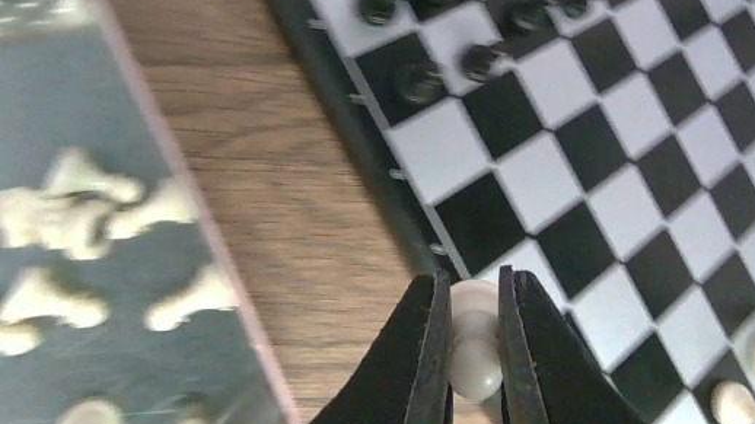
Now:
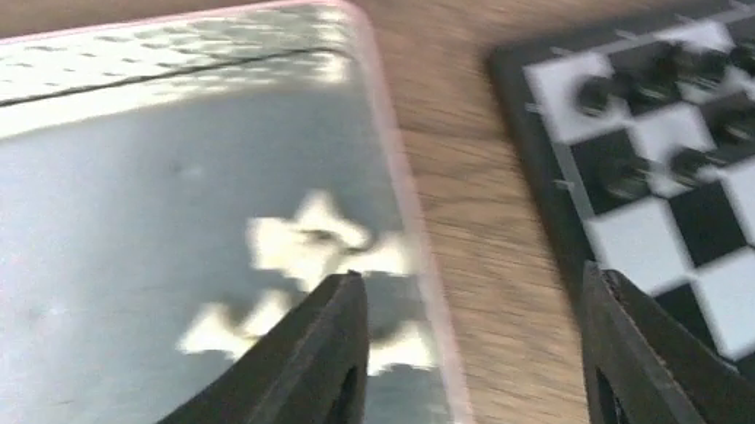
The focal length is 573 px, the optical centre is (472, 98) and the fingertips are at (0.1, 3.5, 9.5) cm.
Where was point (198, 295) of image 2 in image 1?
out of view
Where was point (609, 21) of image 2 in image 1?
out of view
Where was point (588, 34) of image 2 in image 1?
out of view
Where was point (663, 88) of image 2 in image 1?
out of view
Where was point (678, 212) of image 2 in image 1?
[472, 108]
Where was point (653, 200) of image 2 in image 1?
[449, 100]
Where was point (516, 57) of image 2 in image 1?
out of view
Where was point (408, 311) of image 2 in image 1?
[203, 255]
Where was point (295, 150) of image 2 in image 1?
[32, 108]
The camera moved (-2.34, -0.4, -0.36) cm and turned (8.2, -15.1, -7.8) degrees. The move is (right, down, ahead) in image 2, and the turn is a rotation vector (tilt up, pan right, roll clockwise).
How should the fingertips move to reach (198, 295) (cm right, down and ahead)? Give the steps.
Match in image 1: out of view, so can't triangulate
Depth by eye ≈ 19.1 cm
Right of the camera = (x − centre x) × depth ÷ focal length = (198 − 472) × 19.1 ÷ 573 = -9.1 cm
Down from the camera = (y − centre y) × depth ÷ focal length = (295 − 98) × 19.1 ÷ 573 = 6.6 cm
From the fingertips = (right, down, depth) − fingertips = (-9.1, 6.6, 19.1) − (0.1, 3.5, 9.5) = (-9.2, 3.1, 9.6) cm
Would closing now pinch that exact spot? no
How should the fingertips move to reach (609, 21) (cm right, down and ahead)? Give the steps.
Match in image 1: out of view, so can't triangulate
Depth by eye ≈ 24.7 cm
Right of the camera = (x − centre x) × depth ÷ focal length = (609 − 472) × 24.7 ÷ 573 = 5.9 cm
Down from the camera = (y − centre y) × depth ÷ focal length = (21 − 98) × 24.7 ÷ 573 = -3.3 cm
From the fingertips = (right, down, depth) − fingertips = (5.9, -3.3, 24.7) − (0.1, 3.5, 9.5) = (5.8, -6.8, 15.2) cm
Would closing now pinch that exact spot? no
